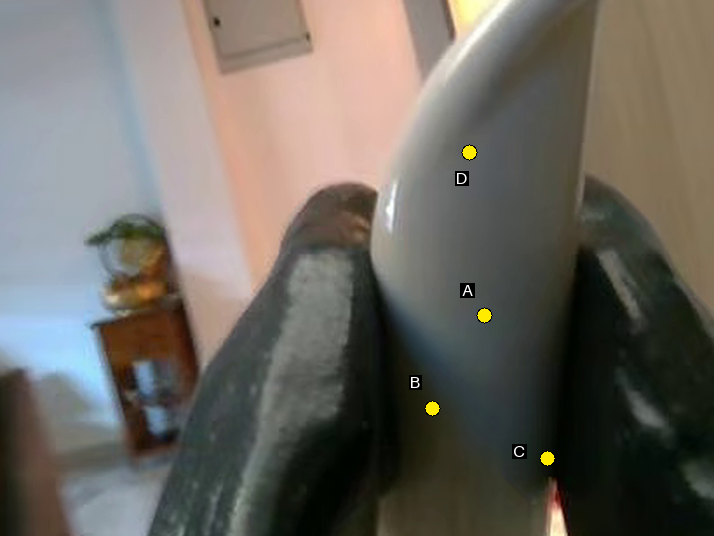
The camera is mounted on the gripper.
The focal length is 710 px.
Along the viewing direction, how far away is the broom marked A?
About 2.6 inches.
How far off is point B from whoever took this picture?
It's about 2.8 inches away.
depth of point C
It's 3.0 inches away.
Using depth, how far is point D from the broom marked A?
The distance is about 0.6 inches.
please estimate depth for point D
Roughly 2.4 inches.
